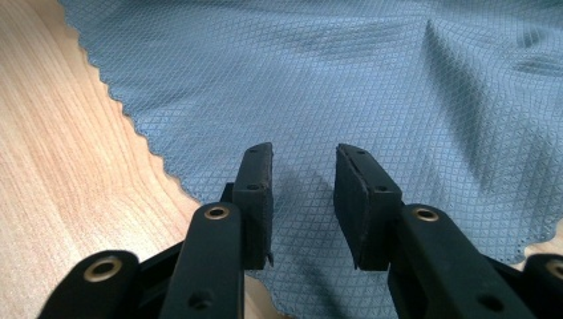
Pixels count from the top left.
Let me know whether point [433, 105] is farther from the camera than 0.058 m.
yes
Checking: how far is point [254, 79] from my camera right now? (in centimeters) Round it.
approximately 14 cm
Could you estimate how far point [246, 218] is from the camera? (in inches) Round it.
approximately 3 in
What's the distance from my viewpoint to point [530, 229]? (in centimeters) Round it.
approximately 11 cm
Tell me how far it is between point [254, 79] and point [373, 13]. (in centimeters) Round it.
approximately 9 cm
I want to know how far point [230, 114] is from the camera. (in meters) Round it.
approximately 0.13 m
